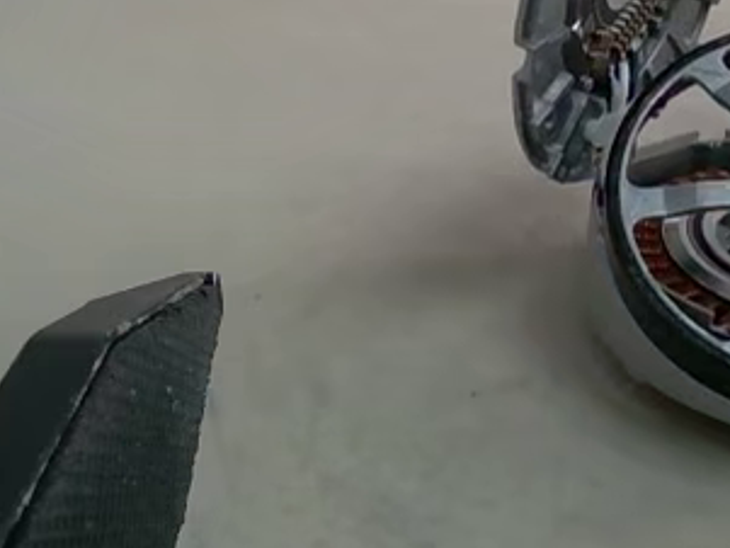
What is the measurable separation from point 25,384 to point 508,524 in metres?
0.124

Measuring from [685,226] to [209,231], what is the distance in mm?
128

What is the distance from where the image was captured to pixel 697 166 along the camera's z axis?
0.696 ft

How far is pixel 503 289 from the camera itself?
0.781 ft

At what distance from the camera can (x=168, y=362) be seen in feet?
0.292

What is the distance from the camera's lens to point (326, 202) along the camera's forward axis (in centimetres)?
27.2

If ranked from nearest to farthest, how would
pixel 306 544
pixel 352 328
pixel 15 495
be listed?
pixel 15 495
pixel 306 544
pixel 352 328

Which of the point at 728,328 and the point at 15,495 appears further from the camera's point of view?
the point at 728,328

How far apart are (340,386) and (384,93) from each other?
0.148 meters

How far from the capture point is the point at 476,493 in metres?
0.186

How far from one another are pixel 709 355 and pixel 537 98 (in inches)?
2.40

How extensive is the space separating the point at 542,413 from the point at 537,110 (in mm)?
64

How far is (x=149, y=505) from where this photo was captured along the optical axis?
84 millimetres

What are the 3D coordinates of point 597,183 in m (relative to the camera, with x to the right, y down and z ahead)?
(0.051, -0.020, 0.202)

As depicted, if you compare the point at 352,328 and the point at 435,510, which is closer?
the point at 435,510

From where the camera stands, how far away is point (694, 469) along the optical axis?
0.616 feet

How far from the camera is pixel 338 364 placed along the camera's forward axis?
0.218m

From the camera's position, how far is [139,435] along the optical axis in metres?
0.081

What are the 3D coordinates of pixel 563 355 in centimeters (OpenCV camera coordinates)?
(4.6, 1.9, 21.7)

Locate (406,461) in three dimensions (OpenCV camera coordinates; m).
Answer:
(0.009, 0.038, 0.194)

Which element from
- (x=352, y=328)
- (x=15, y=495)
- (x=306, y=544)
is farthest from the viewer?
(x=352, y=328)

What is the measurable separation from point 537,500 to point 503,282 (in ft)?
0.229
